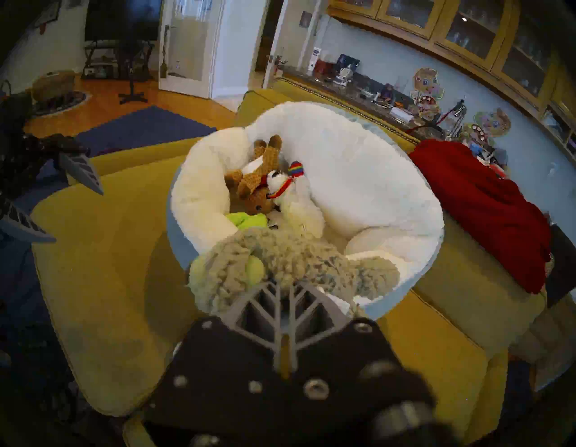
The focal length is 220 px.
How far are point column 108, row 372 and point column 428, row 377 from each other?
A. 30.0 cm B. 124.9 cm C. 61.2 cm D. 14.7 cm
C.
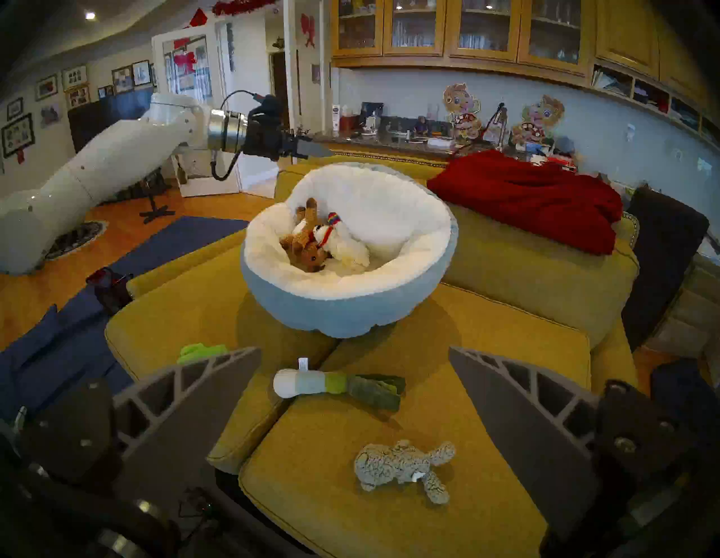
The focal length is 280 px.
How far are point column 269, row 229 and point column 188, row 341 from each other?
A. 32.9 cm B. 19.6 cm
A.
